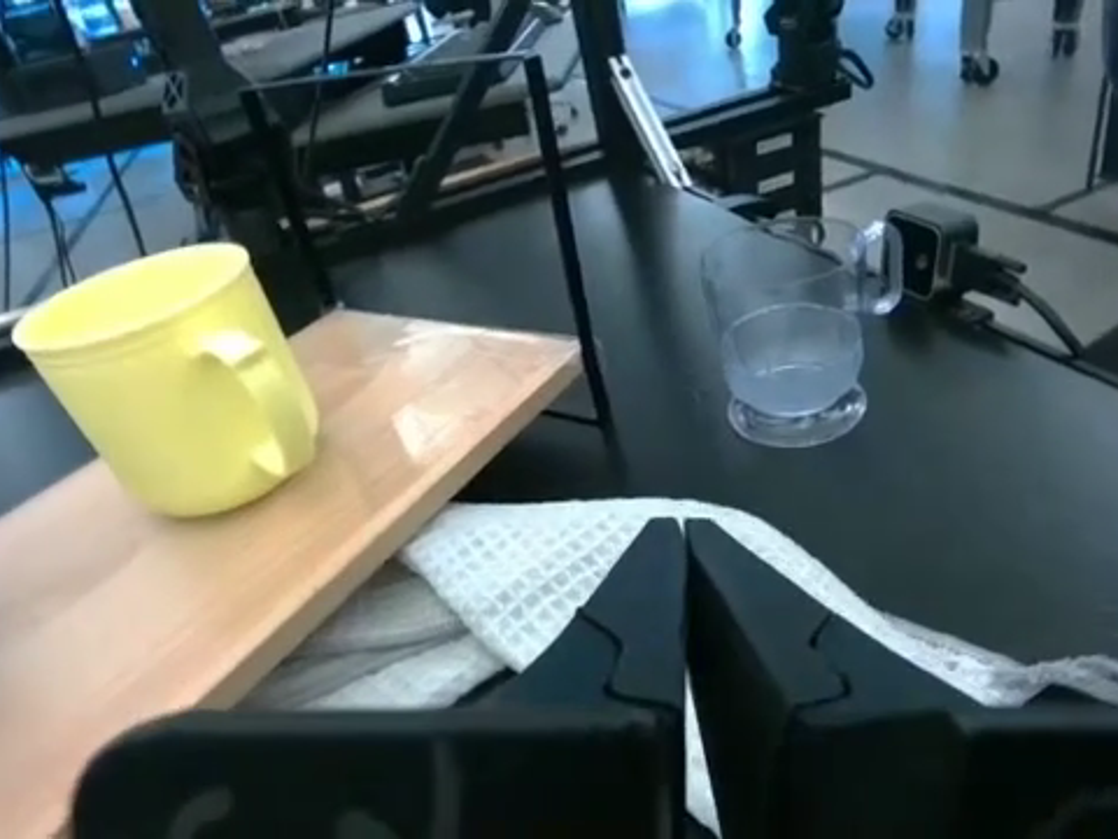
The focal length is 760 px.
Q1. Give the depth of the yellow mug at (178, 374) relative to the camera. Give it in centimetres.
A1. 26.8 centimetres.

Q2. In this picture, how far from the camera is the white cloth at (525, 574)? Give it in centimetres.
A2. 28.2 centimetres.

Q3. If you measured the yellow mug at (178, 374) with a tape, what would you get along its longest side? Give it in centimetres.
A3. 11.1 centimetres.

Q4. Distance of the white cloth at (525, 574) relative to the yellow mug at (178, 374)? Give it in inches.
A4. 5.7 inches.

